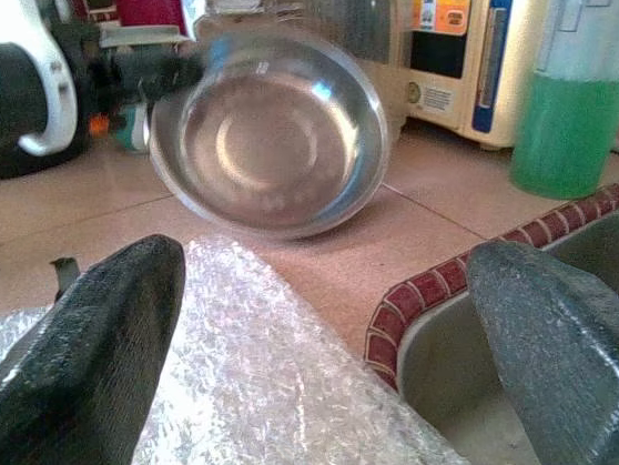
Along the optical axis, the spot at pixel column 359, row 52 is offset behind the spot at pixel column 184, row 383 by 0.22 m.
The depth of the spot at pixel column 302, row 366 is 0.18 m.
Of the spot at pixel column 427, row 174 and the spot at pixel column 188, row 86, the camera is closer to the spot at pixel column 188, row 86.
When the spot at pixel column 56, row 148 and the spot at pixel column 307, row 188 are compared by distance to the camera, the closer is the spot at pixel column 56, row 148.
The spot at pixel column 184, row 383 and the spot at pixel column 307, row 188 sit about 0.17 m from each other.
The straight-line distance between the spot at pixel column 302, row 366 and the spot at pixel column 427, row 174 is 0.24 m.
